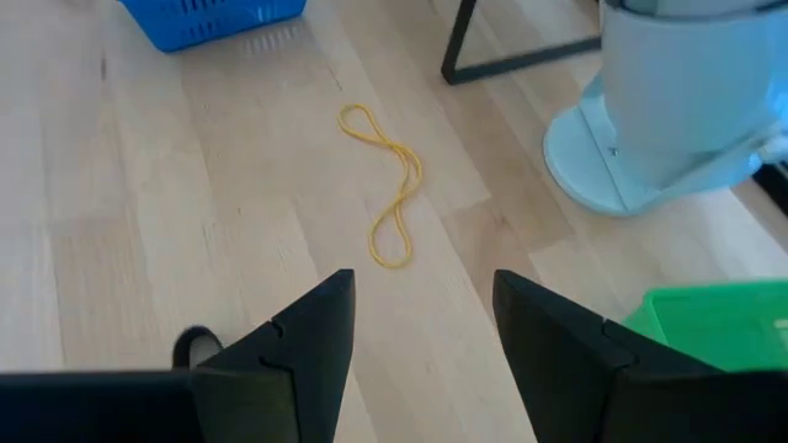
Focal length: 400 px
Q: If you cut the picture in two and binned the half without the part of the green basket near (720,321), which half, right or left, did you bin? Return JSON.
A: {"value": "left"}
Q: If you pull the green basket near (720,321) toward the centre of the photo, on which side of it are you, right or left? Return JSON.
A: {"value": "left"}
